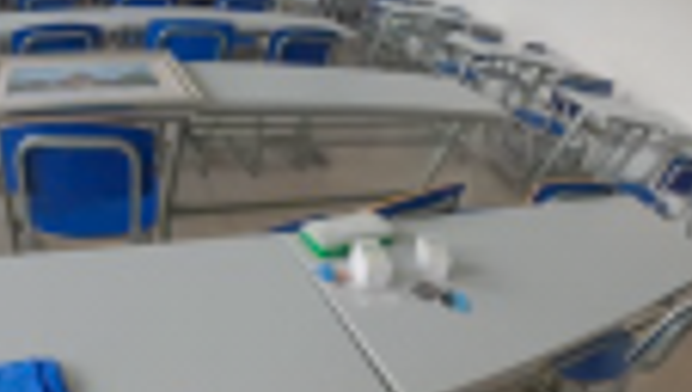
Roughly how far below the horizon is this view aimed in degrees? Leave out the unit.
27
